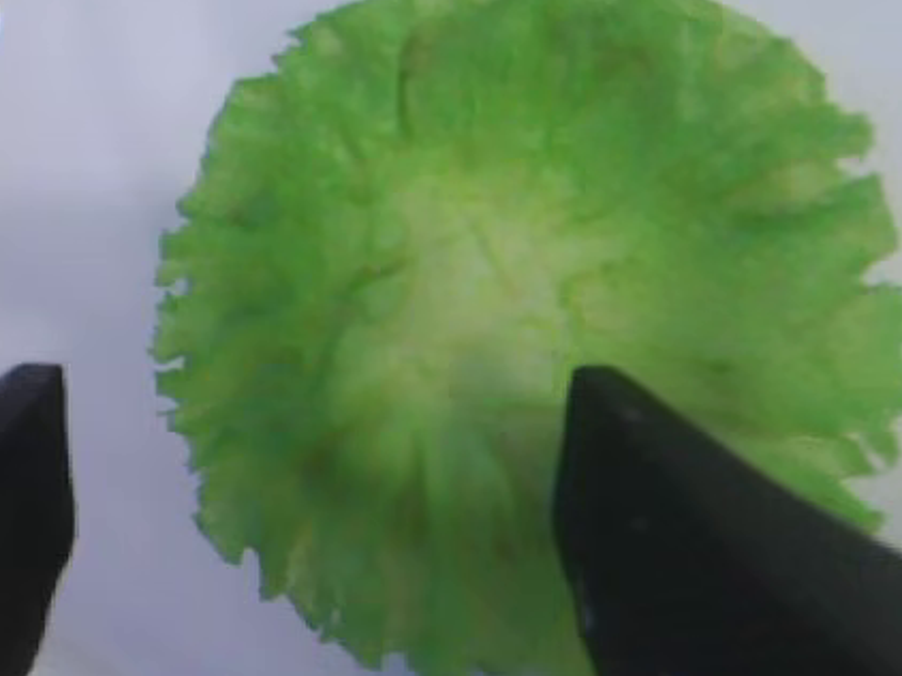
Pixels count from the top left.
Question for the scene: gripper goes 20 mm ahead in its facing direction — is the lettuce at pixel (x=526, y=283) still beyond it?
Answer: yes
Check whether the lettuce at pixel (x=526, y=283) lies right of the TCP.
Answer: yes
